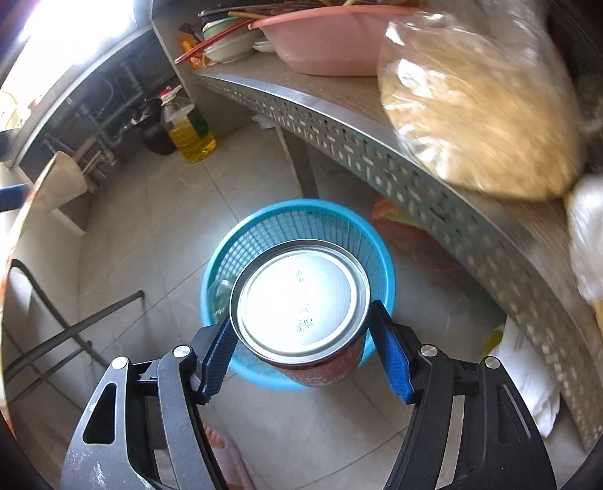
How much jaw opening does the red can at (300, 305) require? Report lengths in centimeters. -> 6.6 cm.
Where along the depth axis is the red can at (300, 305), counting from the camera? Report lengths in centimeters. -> 10.2 cm.
